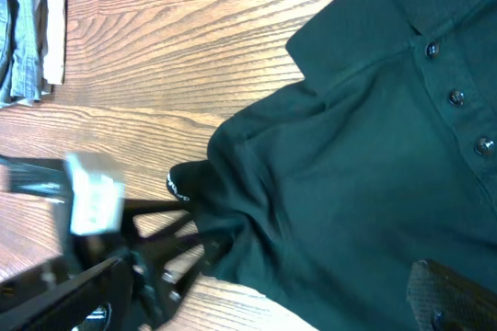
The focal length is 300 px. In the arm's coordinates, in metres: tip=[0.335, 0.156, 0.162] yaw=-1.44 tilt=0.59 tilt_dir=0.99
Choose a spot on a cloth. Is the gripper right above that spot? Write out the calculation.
Cloth: at (387, 168)
Spot straight below the gripper: (365, 196)
Offset right in the image ≈ 0.017 m
Offset up in the image ≈ 0.024 m
Image right, in the arm's axes = (cos(yaw), sin(yaw)) = (cos(-1.44), sin(-1.44)) = (0.130, -0.991)
Image up, in the arm's axes = (-sin(yaw), cos(yaw)) = (0.991, 0.130)
Move = offset right × image right + offset up × image up = 0.017 × (0.130, -0.991) + 0.024 × (0.991, 0.130) = (0.026, -0.014) m
New position = tip + move = (0.335, 0.156) + (0.026, -0.014) = (0.361, 0.142) m
Length of the move = √(0.026² + (-0.014)²) = 0.030 m
Lined up (within 0.02 m)? 0.030 ≥ 0.02, so no
